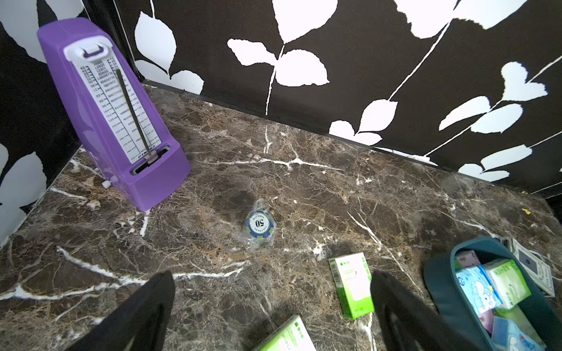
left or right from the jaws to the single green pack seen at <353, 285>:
Right
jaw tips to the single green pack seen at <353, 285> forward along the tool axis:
0.118 m
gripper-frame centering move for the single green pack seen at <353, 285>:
Right 0.110 m, down 0.175 m
